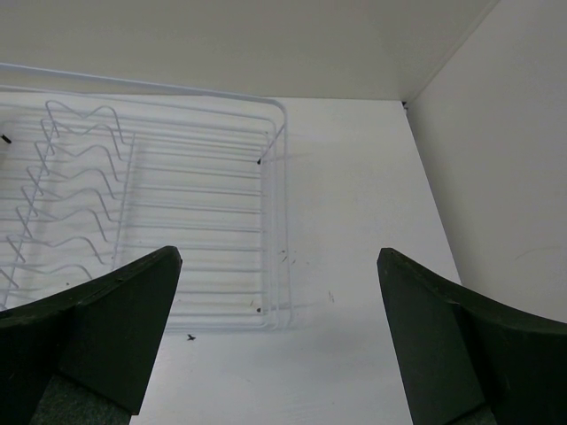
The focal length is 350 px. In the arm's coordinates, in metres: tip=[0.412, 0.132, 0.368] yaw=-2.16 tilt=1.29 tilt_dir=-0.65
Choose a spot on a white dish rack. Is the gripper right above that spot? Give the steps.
White dish rack: at (112, 177)
Where the gripper would land: (235, 327)
Error right in the image ≈ -0.189 m
Error up in the image ≈ 0.200 m
Image right, in the arm's axes = (cos(yaw), sin(yaw)) = (cos(-2.16), sin(-2.16)) = (-0.556, -0.831)
Image up, in the arm's axes = (-sin(yaw), cos(yaw)) = (0.831, -0.556)
Move = error right · image right + error up · image up = -0.189 · (-0.556, -0.831) + 0.200 · (0.831, -0.556) = (0.271, 0.046) m
Target = tip + move = (0.412, 0.132) + (0.271, 0.046) = (0.683, 0.178) m
Length of the move = √(0.271² + 0.046²) = 0.275 m
Lined up (within 0.02 m)? 0.275 ≥ 0.02, so no
